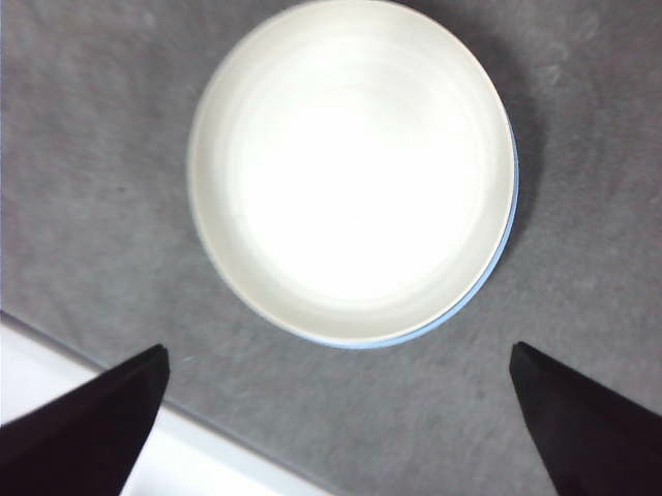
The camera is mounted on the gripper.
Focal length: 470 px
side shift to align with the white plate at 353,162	9 millimetres to the right.
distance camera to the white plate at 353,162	309 millimetres.
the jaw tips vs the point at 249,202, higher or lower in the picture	Lower.
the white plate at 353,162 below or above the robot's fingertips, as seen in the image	Above.
